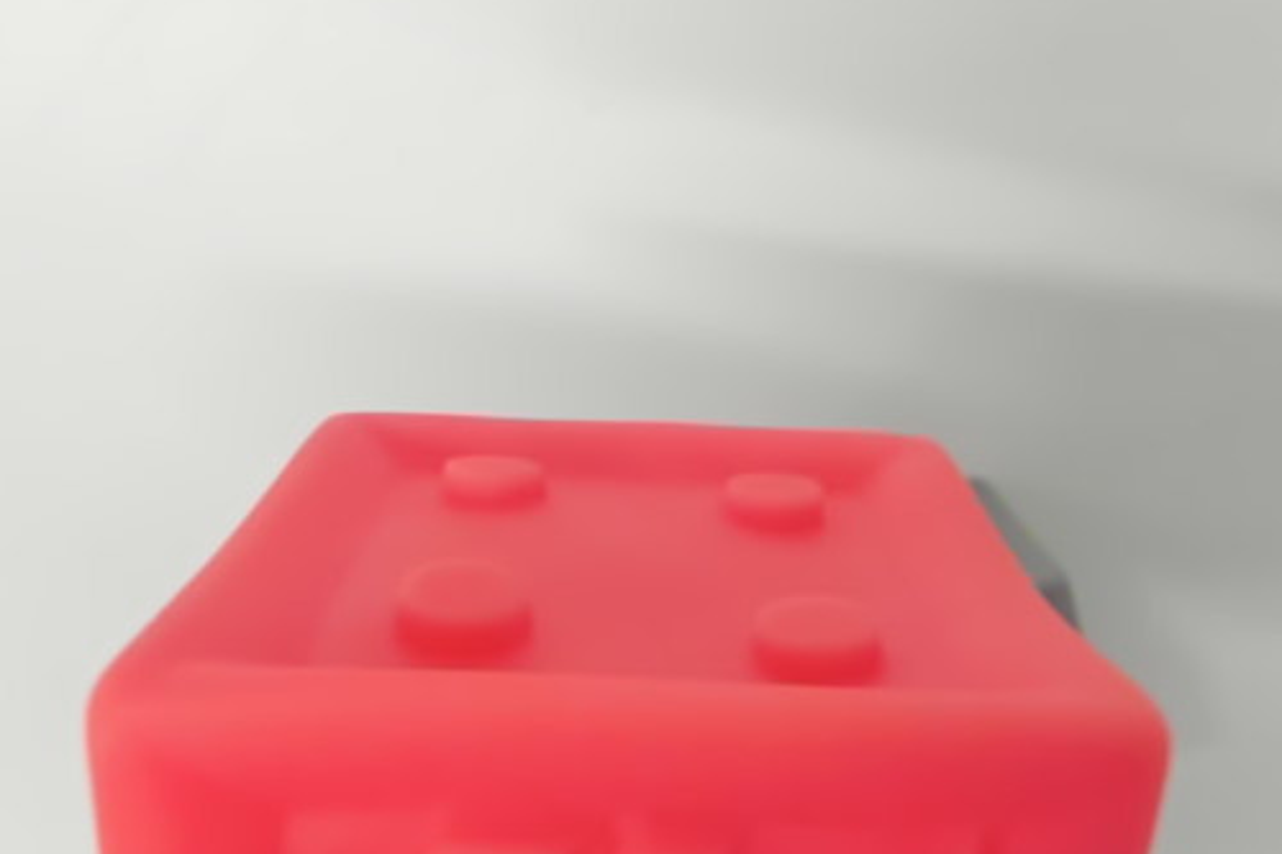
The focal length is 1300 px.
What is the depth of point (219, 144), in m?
0.245
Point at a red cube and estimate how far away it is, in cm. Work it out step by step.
Location: (549, 747)
Opposite edges: (93, 742), (1165, 742)
Size in the image = 1165 - 93 = 1072 px
Actual size ≈ 5.6 cm
Distance from the camera = focal length * actual size / size in the image = 1300 * 5.6 / 1072 = 6.8 cm
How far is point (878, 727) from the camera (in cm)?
6.8
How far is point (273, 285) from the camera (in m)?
0.252
